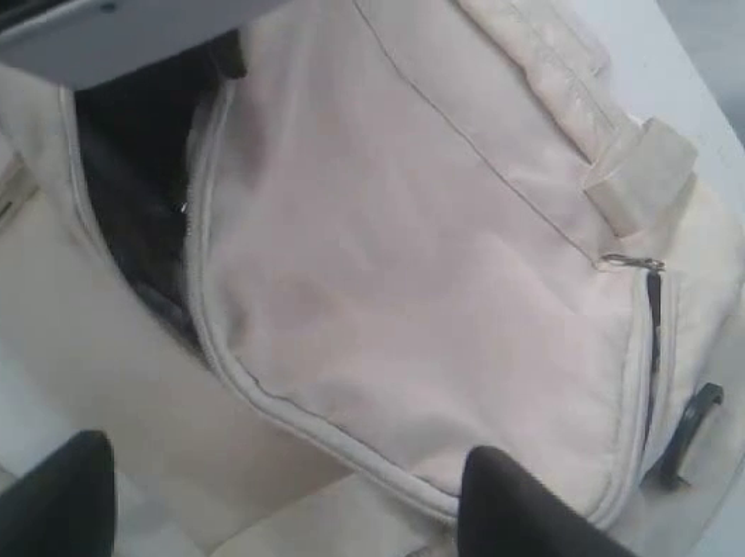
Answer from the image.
fingertips to the black clip near column 709, row 397, forward component along the gripper's pointing direction only?
A) 10.7 inches
B) 6.4 inches
Answer: B)
How far is the black clip near column 709, row 397 displaced sideways from the gripper fingers?
A) 7.1 inches to the left
B) 7.1 inches to the right
Answer: B)
Determine the left-right offset of the zip slider near column 614, row 259 from the fingertips.
A) 7.2 inches to the right
B) 7.2 inches to the left
Answer: A)
